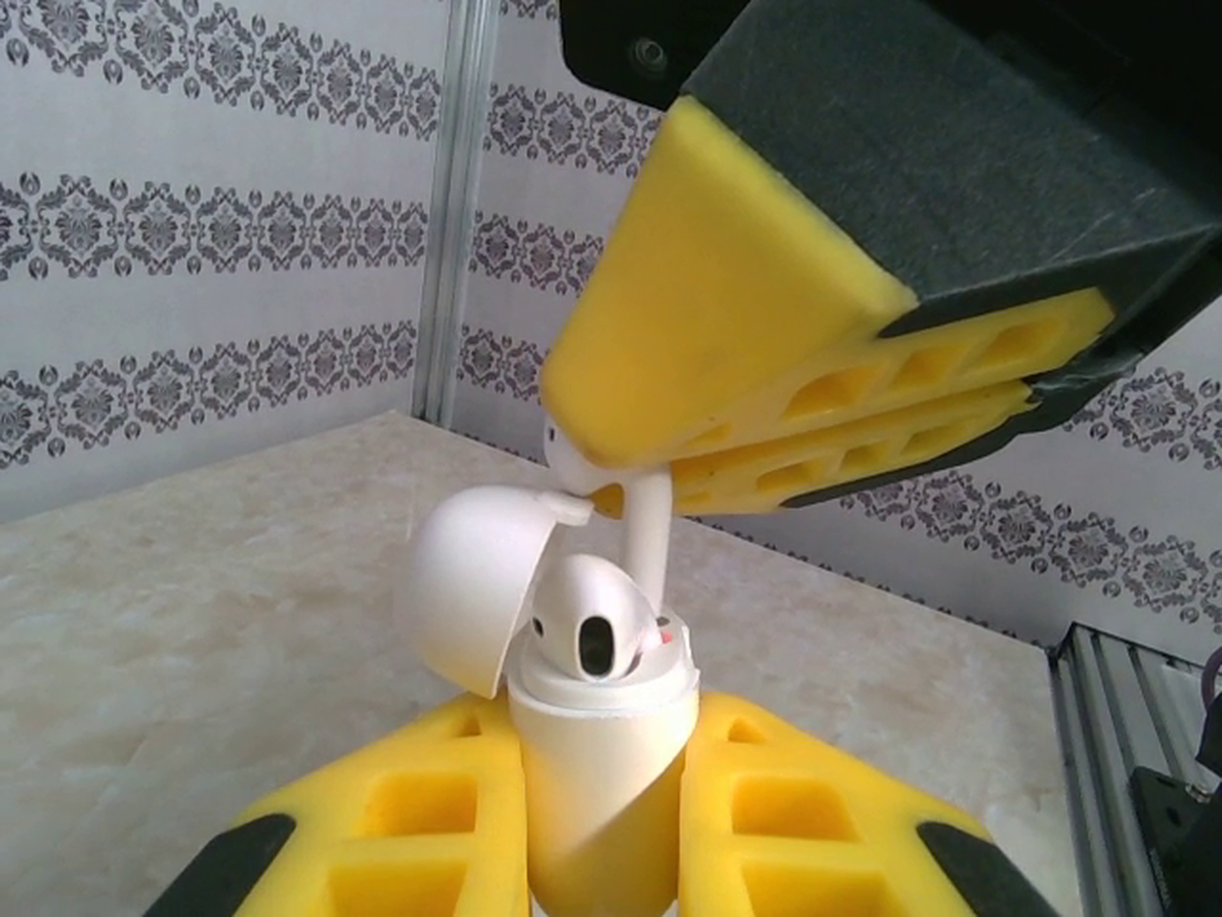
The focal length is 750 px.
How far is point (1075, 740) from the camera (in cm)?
52.5
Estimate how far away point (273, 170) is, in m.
0.657
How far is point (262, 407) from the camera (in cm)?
72.6
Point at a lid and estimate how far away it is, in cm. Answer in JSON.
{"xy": [478, 549], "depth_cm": 7.8}
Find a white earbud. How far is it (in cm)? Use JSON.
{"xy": [592, 619], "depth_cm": 7.6}
